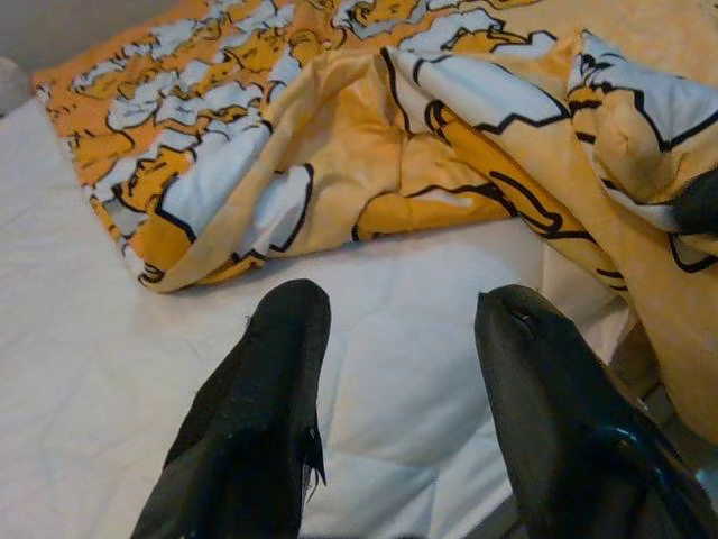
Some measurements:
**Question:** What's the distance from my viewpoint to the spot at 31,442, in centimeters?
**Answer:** about 36.3 cm

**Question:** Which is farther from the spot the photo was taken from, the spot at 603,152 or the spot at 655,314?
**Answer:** the spot at 655,314

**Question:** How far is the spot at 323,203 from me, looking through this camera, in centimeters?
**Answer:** about 38.0 cm

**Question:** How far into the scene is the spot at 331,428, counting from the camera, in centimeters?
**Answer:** about 32.2 cm

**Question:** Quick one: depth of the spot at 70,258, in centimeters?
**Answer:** about 52.5 cm

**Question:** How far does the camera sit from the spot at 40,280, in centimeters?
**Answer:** about 51.7 cm

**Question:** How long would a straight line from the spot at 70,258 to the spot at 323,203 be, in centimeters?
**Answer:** about 34.1 cm

